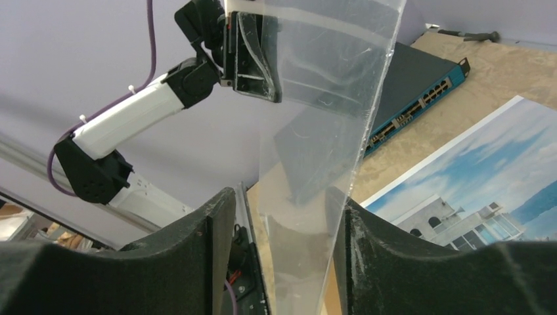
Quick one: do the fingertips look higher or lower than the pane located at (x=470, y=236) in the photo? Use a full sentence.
The fingertips are higher in the photo.
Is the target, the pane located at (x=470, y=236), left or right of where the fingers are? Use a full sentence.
The pane located at (x=470, y=236) lies to the gripper's right.
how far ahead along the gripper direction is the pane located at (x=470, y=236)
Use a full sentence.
The along-axis distance from the fingertips to the pane located at (x=470, y=236) works out to 87 millimeters.
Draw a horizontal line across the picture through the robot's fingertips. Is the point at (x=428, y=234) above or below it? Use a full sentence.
In the picture, the point at (x=428, y=234) is below the robot's fingertips.
